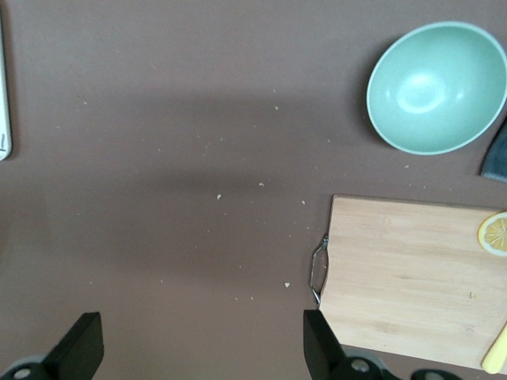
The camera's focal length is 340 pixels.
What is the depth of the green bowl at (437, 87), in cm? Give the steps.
Actual size ≈ 13.5 cm
Edges: (436, 23), (436, 153)
Size in pixels = 153 - 23 = 130 px
Depth = focal length * actual size / size in pixels = 340 * 13.5 / 130 = 35.3 cm
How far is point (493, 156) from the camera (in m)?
0.404
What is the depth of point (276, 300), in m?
0.541
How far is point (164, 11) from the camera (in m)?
0.447
